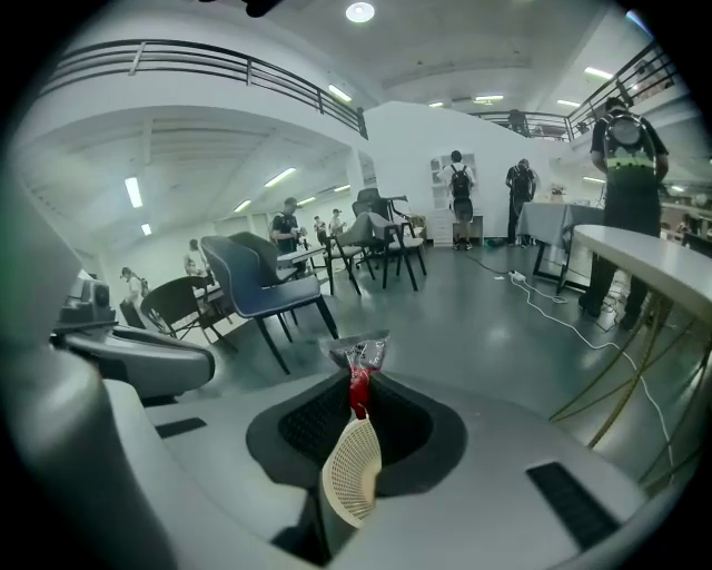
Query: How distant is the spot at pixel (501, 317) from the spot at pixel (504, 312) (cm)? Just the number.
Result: 9.2
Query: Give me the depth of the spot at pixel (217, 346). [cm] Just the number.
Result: 128.2
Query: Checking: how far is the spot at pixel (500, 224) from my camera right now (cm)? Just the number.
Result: 303.0
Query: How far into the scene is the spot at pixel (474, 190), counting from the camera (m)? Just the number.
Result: 2.986
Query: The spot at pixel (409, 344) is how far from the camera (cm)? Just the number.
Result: 97.9
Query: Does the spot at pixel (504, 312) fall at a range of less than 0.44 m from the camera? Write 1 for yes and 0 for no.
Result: 0
